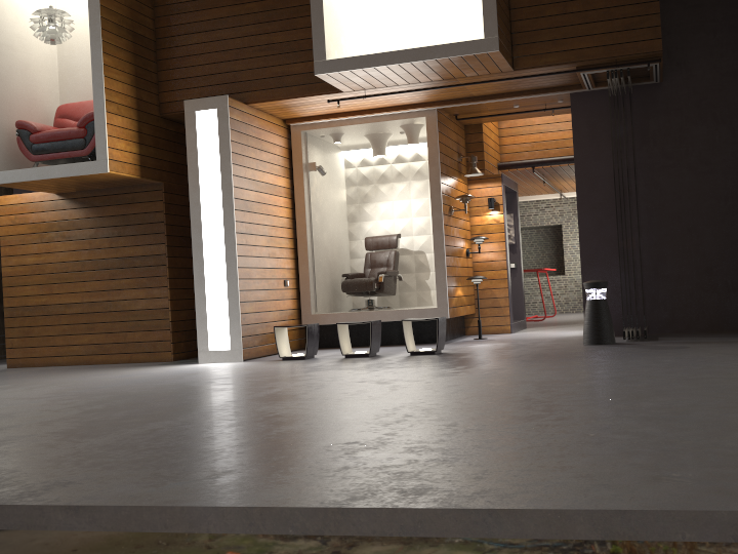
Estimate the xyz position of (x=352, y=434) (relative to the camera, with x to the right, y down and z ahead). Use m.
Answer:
(-0.08, 0.78, 4.48)

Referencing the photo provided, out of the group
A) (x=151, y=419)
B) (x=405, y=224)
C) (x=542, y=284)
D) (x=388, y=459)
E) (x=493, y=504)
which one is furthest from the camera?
(x=542, y=284)

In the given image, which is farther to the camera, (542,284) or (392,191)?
(542,284)

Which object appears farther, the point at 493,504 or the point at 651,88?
the point at 651,88

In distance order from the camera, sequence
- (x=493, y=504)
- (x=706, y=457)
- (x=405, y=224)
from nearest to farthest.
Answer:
1. (x=493, y=504)
2. (x=706, y=457)
3. (x=405, y=224)

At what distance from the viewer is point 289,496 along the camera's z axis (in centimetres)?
317

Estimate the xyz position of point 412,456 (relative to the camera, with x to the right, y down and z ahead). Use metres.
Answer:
(0.18, 0.75, 3.78)

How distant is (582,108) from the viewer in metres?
11.1

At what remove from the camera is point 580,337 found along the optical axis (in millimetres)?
11232

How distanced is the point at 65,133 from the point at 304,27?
3045 millimetres

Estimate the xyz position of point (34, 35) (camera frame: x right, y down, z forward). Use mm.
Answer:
(-3900, -2816, 10754)

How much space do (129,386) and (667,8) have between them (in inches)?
299

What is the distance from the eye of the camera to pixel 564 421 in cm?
446

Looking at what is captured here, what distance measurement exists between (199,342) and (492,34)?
4.80 meters

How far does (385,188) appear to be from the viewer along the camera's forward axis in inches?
533

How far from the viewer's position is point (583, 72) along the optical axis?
9.99 metres

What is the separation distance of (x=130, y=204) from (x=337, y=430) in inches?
300

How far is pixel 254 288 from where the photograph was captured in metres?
10.9

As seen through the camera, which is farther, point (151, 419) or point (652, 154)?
point (652, 154)

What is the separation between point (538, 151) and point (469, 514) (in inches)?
473

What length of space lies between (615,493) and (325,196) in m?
10.3

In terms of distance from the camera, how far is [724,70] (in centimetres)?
1064

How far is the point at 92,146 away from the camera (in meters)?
10.5
